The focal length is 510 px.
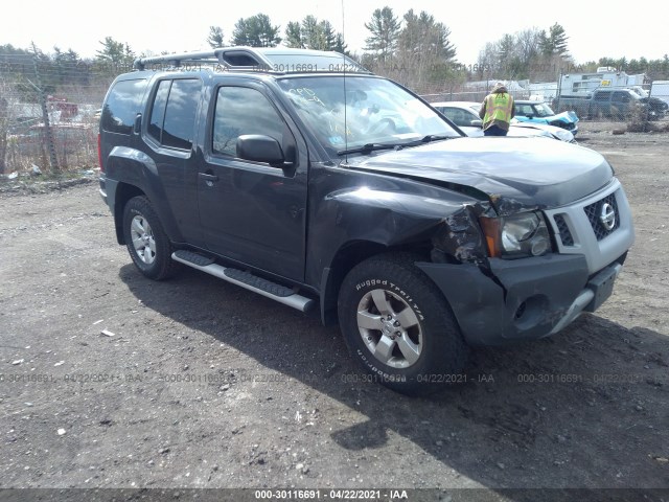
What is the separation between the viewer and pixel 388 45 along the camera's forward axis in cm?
2053

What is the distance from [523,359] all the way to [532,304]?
921 mm

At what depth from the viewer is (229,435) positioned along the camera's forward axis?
291cm

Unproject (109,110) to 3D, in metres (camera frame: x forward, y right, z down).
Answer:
(5.39, -2.40, -1.50)

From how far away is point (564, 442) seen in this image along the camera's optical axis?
8.96 ft

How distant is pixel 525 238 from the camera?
9.07 ft

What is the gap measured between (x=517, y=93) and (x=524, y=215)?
26754 millimetres

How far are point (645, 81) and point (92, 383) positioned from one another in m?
36.1

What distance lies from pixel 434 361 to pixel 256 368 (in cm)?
135

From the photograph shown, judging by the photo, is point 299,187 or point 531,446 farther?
point 299,187

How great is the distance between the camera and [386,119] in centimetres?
405

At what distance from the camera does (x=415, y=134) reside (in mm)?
4035

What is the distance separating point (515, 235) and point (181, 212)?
9.67 feet

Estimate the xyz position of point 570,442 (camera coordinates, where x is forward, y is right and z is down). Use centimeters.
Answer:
(273, 127, 104)

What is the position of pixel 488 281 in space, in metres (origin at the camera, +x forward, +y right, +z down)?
(2.64, 0.81, 0.16)

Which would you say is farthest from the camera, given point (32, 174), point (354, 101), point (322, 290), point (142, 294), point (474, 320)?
point (32, 174)

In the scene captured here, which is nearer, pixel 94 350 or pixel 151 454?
pixel 151 454

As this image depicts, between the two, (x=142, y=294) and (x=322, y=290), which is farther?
(x=142, y=294)

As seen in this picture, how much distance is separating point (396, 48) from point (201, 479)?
872 inches

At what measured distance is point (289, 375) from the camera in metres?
3.50

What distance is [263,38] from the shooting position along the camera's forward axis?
32.2 metres

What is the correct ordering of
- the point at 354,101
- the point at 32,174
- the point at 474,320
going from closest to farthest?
the point at 474,320
the point at 354,101
the point at 32,174

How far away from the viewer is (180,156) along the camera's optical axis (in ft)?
14.4
